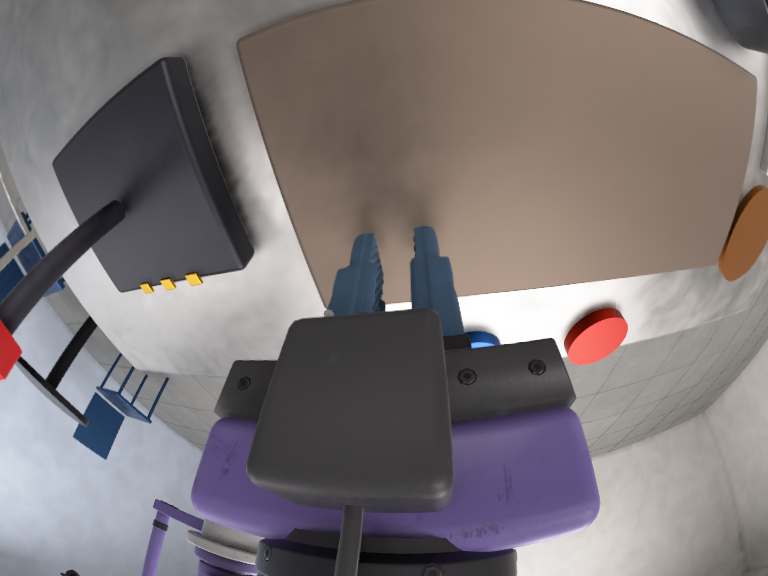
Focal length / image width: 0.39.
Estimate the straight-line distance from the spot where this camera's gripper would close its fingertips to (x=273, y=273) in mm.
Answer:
95

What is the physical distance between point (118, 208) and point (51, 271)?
6.4cm

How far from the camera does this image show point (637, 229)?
0.144 metres

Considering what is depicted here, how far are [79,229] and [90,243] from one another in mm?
12

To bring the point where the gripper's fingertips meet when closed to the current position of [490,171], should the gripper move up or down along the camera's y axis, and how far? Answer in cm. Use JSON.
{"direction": "up", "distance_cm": 4.0}

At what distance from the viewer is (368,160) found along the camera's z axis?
0.137 metres

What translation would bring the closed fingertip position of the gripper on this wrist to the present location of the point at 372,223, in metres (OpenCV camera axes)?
(-0.014, -0.016, 0.002)

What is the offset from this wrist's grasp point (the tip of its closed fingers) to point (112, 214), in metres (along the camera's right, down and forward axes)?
(-0.177, -0.027, -0.031)

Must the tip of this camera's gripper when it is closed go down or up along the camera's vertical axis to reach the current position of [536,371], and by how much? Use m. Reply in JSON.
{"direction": "down", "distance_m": 0.039}

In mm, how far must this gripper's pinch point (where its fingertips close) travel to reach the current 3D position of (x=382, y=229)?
16

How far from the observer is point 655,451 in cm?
257.0

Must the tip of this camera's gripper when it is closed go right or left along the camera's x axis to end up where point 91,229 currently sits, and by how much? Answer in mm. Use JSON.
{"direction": "left", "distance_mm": 179}

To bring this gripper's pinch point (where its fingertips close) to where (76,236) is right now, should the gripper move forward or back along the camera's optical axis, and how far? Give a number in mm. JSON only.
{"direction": "back", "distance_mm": 57}

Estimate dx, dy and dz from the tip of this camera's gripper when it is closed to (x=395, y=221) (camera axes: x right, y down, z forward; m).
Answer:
(-0.001, -0.017, 0.001)

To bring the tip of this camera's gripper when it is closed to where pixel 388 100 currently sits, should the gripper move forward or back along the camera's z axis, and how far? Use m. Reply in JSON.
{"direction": "back", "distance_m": 0.040}

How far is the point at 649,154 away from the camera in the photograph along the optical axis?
0.112 metres

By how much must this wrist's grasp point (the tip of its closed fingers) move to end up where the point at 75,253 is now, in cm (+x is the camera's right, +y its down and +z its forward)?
(-17.9, 0.0, -5.7)

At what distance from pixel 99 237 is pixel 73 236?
0.020m

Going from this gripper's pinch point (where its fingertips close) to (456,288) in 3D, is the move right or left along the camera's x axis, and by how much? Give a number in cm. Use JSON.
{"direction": "right", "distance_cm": 3.9}

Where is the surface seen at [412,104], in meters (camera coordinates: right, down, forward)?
(0.013, -0.084, 0.117)
